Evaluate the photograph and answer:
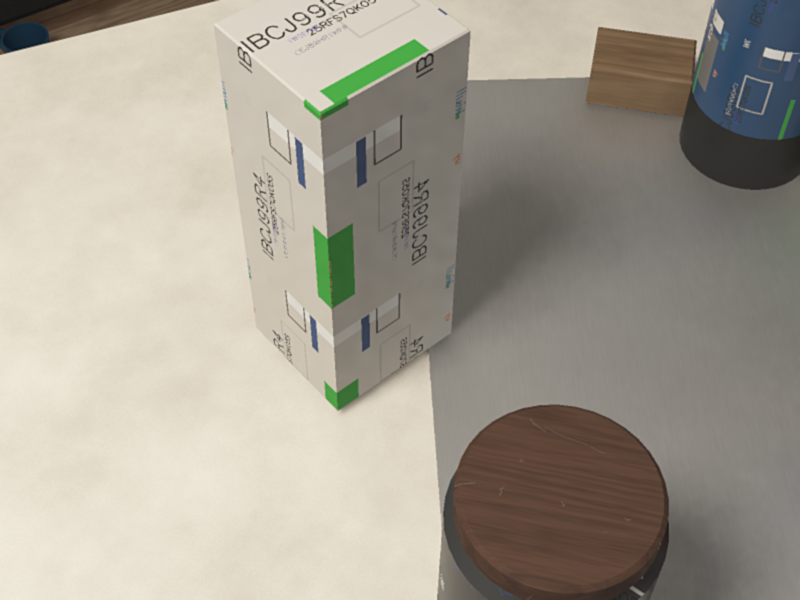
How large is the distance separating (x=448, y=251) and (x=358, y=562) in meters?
0.151

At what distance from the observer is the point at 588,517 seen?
1.381 ft

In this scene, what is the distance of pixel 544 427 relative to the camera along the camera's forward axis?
44.4 cm

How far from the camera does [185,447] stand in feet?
1.945

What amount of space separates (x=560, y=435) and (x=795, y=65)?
0.955 ft

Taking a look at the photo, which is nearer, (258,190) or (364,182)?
(364,182)

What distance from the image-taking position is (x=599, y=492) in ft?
1.401

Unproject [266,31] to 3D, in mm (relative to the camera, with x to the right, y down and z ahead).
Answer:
(-52, -105, 476)

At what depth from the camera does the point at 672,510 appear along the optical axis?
0.570 meters

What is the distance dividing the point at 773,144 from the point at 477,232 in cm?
17.0

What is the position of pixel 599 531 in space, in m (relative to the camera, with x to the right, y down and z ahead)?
(0.069, 0.080, 0.418)

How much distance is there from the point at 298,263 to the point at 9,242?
218 mm

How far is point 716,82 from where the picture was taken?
2.169 feet

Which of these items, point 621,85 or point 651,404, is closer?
point 651,404

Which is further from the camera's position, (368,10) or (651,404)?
(651,404)

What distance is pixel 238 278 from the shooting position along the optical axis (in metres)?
0.660

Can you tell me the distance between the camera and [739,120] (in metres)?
0.664

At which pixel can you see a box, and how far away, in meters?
[347, 178], 0.485 meters
